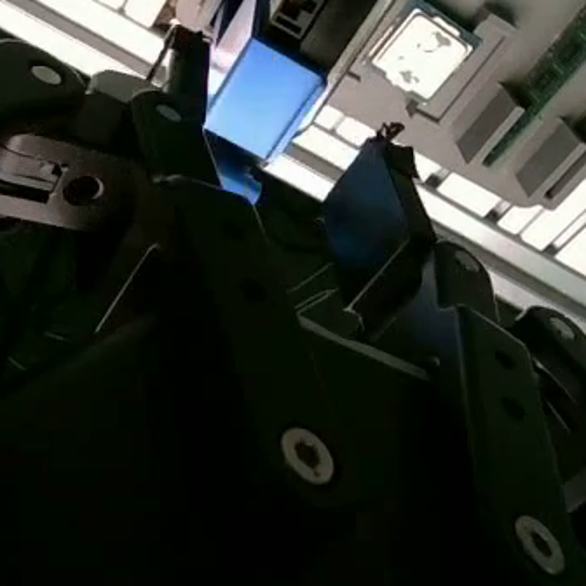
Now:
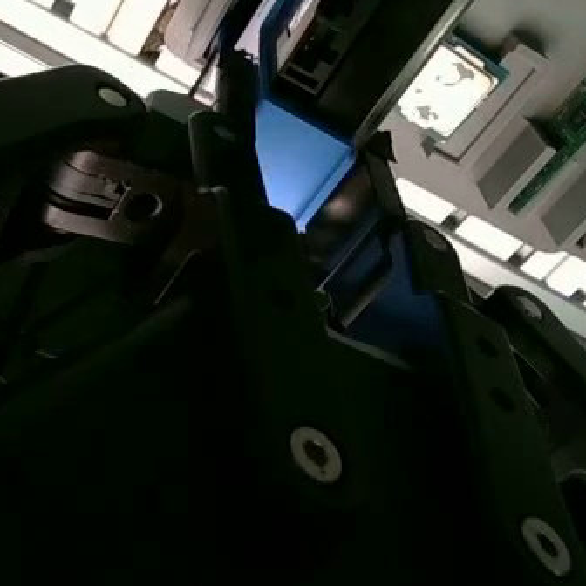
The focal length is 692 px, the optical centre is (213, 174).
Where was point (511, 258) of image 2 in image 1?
[489, 215]
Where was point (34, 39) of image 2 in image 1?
[59, 14]
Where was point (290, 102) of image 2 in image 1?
[279, 42]
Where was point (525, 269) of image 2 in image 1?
[502, 224]
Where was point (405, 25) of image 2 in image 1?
out of view
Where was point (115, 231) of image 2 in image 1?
moved
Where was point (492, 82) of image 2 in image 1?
[467, 49]
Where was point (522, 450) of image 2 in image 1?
on the gripper
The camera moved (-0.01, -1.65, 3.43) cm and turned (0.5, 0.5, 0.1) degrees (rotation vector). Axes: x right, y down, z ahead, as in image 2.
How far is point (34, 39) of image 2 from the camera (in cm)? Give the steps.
Match in image 1: (59, 14)
Lens distortion: small
With the camera's turn undone = (59, 14) rotated by (-0.5, -0.5, -0.1) degrees = (53, 20)
Disparity in x = 53 - 34 = 19 px
Pixels from centre = 53 - 213 = -160 px
Depth = (focal length * move right - pixels from centre * move ahead) / disparity = (692 * (-0.01) - (-160) * 3.43) / 19 = (-6.92 - (-548.8)) / 19 = 541.88 / 19 = 28.5 cm
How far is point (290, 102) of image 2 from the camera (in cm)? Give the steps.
Match in image 1: (279, 42)
Lens distortion: small
With the camera's turn undone = (279, 42) rotated by (-0.5, -0.5, -0.1) degrees = (273, 48)
Disparity in y = 48 - 102 = -54 px
Pixels from centre = 48 - 174 = -126 px
Depth = (focal length * move down - pixels from centre * move ahead) / disparity = (692 * (-1.65) - (-126) * 3.43) / (-54) = (-1141.8 - (-432.18)) / (-54) = -709.62 / (-54) = 13.1 cm
